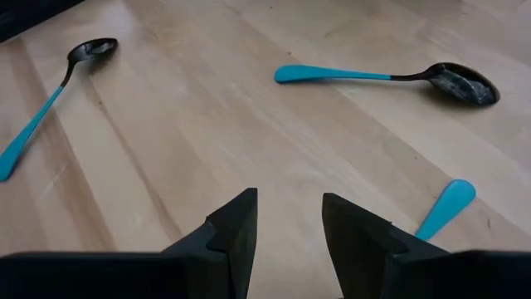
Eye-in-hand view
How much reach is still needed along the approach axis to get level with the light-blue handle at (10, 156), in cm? The fingertips would draw even with the light-blue handle at (10, 156) after a forward move of 14.6 cm.
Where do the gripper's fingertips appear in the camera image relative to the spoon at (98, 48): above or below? In the camera image, the gripper's fingertips are below the spoon at (98, 48).
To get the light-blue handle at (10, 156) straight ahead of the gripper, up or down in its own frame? In the end effector's frame, pointing straight at the light-blue handle at (10, 156) requires the gripper to move down.
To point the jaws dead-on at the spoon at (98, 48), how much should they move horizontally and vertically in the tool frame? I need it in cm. The alignment correction needed for the spoon at (98, 48) in the gripper's frame is 21.1 cm to the left and 5.9 cm up.
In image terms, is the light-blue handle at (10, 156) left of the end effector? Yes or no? Yes.
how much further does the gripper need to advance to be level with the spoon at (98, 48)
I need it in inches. The gripper's remaining advance to be level with the spoon at (98, 48) is 9.5 in.
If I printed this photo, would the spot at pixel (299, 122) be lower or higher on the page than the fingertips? In the photo, the spot at pixel (299, 122) appears higher than the fingertips.
